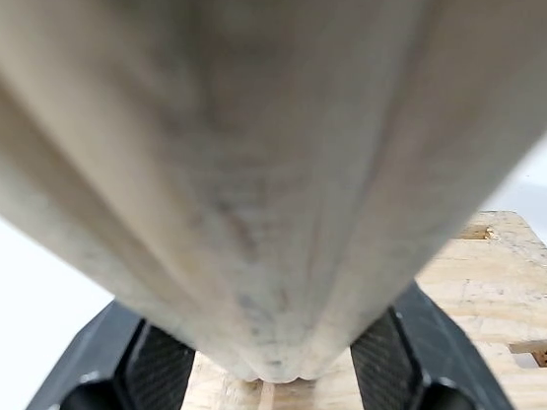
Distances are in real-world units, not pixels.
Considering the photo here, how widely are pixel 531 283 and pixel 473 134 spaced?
14.9 centimetres

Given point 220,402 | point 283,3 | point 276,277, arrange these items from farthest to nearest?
point 220,402, point 276,277, point 283,3

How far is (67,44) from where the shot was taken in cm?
3.0

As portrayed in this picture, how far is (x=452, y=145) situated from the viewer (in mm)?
33

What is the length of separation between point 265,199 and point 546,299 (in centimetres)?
15.9

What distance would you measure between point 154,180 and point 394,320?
0.052 meters

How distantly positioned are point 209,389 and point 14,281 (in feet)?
0.576

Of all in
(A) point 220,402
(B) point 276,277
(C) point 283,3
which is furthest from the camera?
(A) point 220,402

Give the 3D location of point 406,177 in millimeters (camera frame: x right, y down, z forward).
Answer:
(16, -3, 36)

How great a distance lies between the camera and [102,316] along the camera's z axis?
0.063 meters

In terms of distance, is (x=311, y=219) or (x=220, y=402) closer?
(x=311, y=219)

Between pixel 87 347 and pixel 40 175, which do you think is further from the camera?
pixel 87 347

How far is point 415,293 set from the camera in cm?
6.4

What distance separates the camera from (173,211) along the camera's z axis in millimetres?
39

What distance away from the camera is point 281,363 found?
7.5 centimetres

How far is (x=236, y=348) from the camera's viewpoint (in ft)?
0.223

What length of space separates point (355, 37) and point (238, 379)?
109 mm

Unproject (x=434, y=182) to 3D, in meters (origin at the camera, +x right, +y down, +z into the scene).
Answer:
(0.020, -0.003, 0.036)

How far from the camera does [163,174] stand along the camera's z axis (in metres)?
0.035

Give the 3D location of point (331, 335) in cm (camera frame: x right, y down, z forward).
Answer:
(1.3, 3.0, 6.5)

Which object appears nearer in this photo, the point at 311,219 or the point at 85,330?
the point at 311,219

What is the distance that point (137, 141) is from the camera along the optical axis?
0.107 ft
